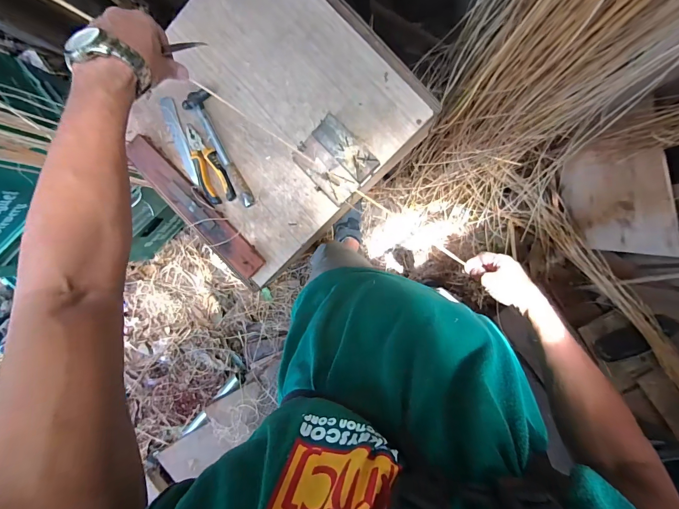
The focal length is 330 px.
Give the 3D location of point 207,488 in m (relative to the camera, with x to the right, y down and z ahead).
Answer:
(-0.073, 0.129, 0.181)

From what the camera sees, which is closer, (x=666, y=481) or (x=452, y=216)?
(x=666, y=481)

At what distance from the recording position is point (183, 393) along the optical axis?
1484mm

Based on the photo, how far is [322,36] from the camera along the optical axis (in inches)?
23.40

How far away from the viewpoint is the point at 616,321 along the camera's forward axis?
1.103 m

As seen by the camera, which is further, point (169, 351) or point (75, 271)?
point (169, 351)

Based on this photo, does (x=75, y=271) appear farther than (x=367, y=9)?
No

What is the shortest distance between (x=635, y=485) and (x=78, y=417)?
488 millimetres

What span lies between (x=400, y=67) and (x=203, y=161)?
0.408m

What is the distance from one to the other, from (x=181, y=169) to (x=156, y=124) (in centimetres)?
10.0

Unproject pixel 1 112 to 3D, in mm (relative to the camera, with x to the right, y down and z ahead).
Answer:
(-491, -206, 475)

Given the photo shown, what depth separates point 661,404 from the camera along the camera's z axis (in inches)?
41.88

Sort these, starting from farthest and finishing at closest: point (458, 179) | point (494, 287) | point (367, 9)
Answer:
point (458, 179), point (367, 9), point (494, 287)

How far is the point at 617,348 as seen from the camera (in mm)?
1121

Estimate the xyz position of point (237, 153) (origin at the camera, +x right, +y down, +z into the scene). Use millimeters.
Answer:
(-196, -193, 628)

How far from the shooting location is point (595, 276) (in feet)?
3.658

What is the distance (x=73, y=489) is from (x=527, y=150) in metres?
1.197

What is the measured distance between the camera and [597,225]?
106.9 cm

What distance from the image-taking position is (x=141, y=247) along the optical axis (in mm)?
1311

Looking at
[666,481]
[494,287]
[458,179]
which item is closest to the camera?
[666,481]

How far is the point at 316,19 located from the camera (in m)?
0.594

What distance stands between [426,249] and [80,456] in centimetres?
122.3

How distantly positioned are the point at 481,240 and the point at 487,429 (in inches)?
44.22
